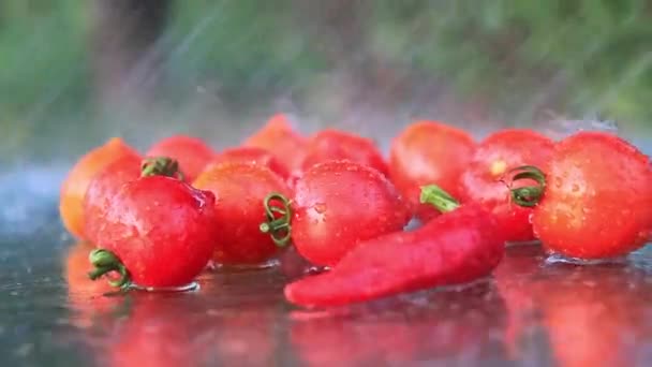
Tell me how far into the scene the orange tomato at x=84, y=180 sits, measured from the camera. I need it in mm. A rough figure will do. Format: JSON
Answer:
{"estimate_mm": 713}
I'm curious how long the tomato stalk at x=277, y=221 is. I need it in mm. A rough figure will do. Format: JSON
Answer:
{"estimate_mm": 20}
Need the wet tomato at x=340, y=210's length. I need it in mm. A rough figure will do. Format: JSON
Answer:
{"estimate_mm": 48}
